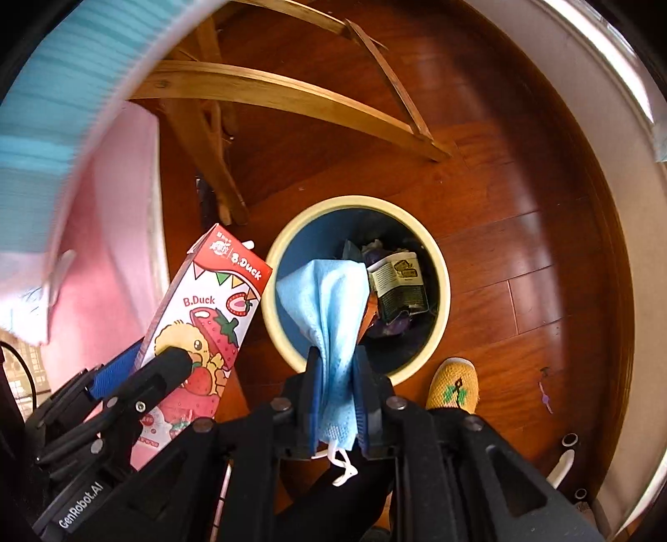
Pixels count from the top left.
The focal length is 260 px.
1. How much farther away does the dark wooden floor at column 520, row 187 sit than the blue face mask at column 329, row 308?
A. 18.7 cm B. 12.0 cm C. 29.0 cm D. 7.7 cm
C.
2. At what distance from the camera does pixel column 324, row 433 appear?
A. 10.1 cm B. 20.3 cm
A.
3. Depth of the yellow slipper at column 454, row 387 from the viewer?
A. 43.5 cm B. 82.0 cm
A.
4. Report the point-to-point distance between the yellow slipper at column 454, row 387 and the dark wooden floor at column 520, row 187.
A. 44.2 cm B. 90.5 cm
A.
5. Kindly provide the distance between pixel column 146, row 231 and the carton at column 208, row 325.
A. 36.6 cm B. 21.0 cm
A.
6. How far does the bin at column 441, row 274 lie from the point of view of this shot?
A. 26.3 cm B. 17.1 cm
A.
